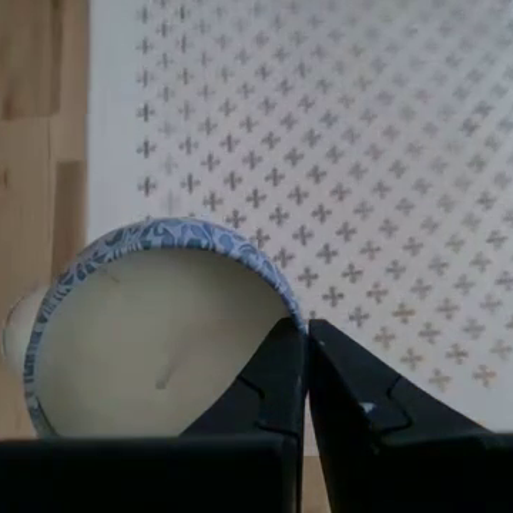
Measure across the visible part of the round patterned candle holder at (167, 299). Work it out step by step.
Real span ≈ 6.6 cm
Edges: (34, 423), (249, 242)
Span in the image = sqrt((249 - 34)^2 + (423 - 242)^2) = 281 px
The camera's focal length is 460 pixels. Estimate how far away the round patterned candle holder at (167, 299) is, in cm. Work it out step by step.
Distance = focal length * real span / span in the image = 460 * 6.6 / 281 = 10.8 cm
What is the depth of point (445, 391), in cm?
15.5
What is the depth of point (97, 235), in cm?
16.7
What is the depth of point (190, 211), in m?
0.171
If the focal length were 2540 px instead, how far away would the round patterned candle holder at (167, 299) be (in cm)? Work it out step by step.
Distance = focal length * real span / span in the image = 2540 * 6.6 / 281 = 59.7 cm
